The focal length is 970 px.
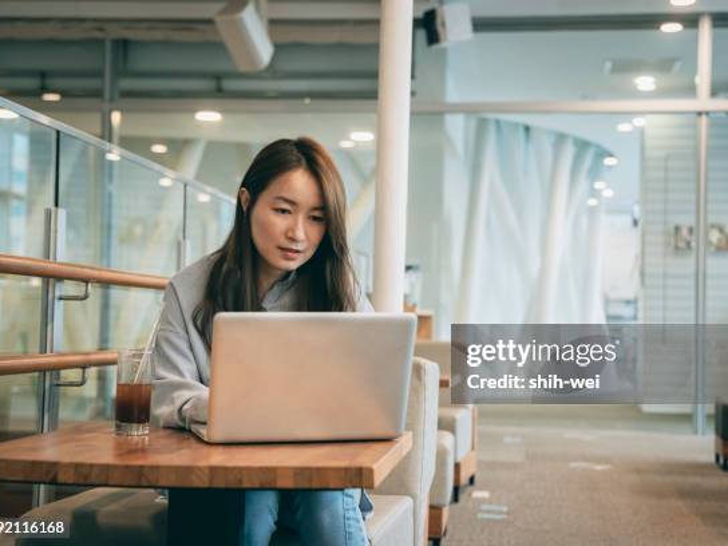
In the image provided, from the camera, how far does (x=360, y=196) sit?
7.23 metres

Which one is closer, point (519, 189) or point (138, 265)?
point (138, 265)

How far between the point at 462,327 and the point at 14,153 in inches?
181

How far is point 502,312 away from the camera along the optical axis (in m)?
7.37

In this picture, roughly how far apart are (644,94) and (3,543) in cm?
618

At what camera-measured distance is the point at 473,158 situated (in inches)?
294

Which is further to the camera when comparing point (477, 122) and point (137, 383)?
point (477, 122)

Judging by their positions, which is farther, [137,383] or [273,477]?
[137,383]

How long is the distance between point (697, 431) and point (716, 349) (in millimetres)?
611

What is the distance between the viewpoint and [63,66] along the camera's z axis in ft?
25.0

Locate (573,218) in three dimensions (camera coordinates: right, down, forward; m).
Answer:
(1.63, -0.42, 7.48)

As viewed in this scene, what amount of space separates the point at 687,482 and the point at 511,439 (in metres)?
1.85

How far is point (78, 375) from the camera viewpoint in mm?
3444

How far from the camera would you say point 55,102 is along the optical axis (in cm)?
758

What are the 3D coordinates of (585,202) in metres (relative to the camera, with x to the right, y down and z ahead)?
(1.73, -0.55, 7.54)

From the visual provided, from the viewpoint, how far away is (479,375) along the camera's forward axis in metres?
7.29

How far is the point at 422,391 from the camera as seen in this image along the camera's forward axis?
103 inches

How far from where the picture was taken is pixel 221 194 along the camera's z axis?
523 cm

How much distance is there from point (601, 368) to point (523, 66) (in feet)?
7.78

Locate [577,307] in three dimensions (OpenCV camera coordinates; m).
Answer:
(1.65, 0.26, 7.43)

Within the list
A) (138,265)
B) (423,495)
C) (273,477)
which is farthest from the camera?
(138,265)

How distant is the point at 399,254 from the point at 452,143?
2911 mm

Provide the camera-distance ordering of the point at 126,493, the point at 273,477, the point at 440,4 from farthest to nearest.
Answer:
the point at 440,4 > the point at 126,493 > the point at 273,477
